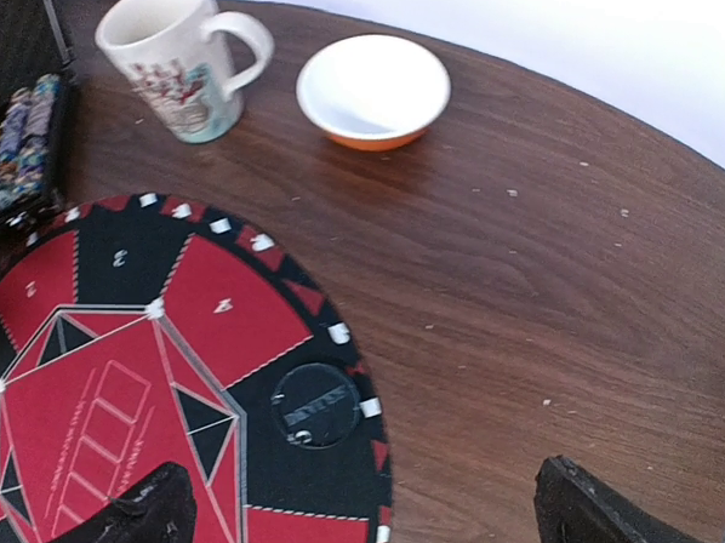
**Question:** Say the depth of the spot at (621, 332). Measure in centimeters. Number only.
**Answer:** 28.8

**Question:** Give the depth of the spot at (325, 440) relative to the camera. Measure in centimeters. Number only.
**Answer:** 26.9

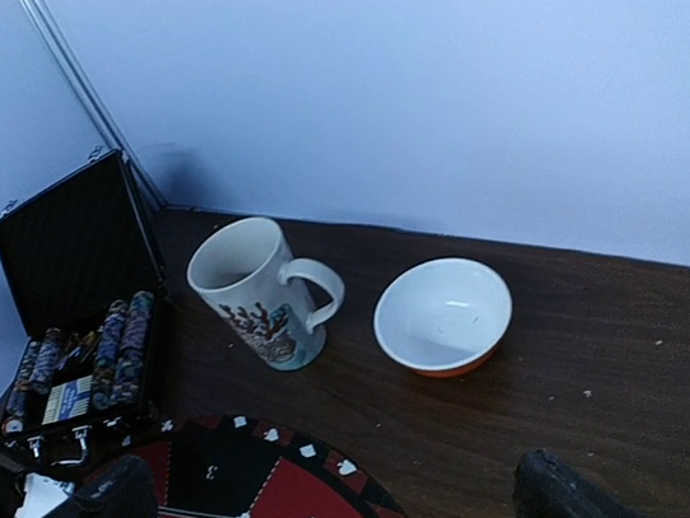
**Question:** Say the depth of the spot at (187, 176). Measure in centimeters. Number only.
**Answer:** 72.2

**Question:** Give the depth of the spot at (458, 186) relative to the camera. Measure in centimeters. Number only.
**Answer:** 45.6

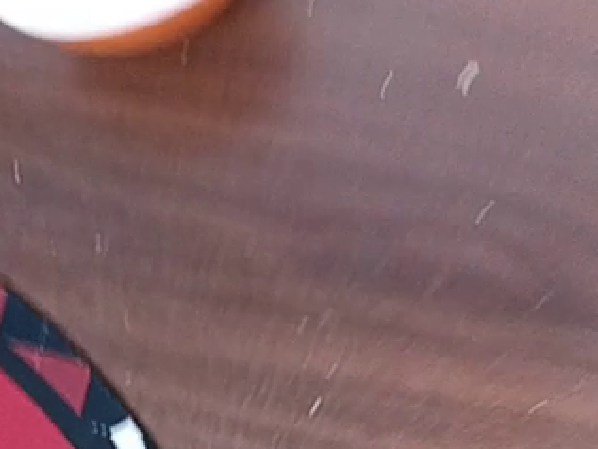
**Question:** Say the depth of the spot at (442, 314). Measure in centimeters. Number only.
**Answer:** 21.7

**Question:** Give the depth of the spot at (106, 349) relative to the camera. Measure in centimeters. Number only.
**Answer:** 22.0

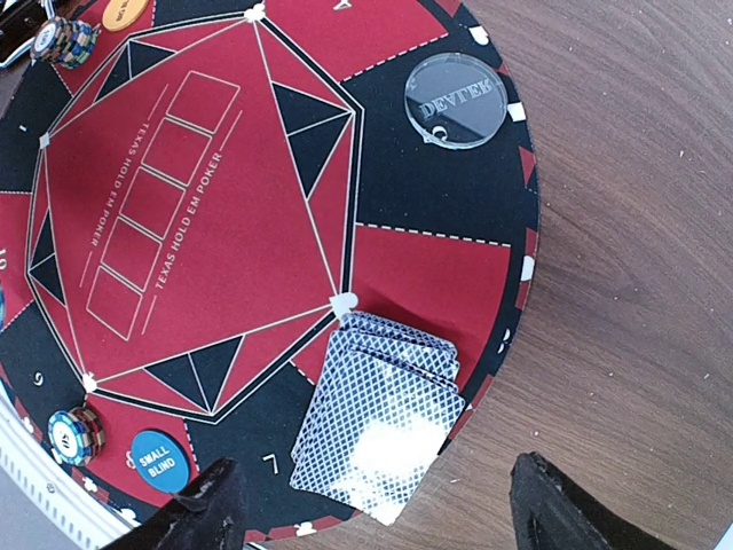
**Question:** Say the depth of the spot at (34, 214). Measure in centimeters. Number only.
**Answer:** 23.3

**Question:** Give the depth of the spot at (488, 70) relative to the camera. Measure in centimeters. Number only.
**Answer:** 20.4

